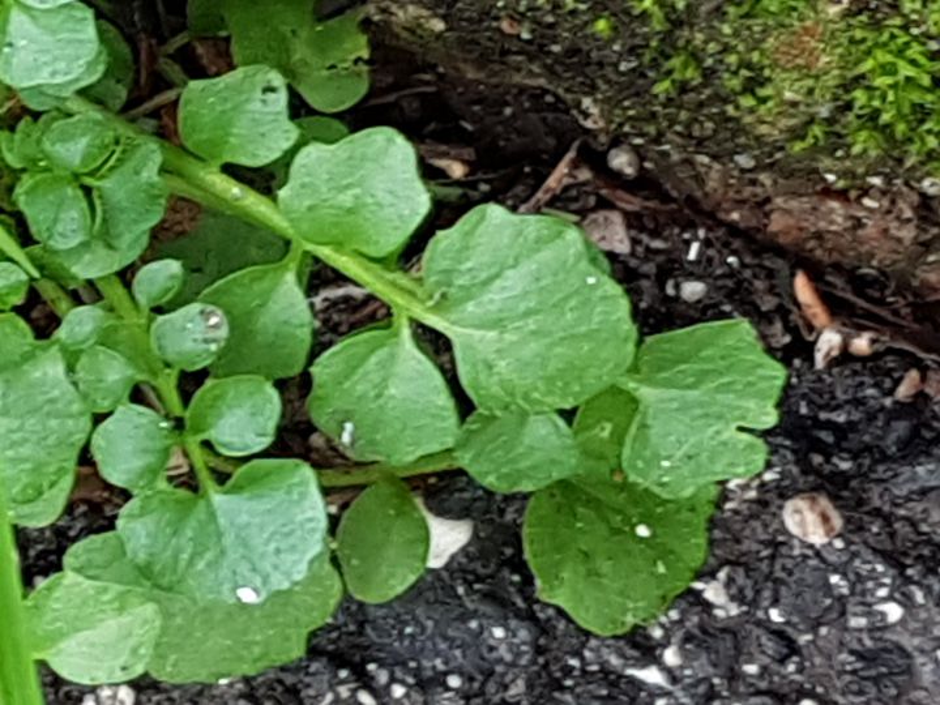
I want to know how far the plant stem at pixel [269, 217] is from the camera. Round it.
16 cm

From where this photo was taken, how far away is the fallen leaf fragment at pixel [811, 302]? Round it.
18 cm

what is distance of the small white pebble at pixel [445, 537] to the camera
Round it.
18 cm

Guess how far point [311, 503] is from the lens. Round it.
15 cm

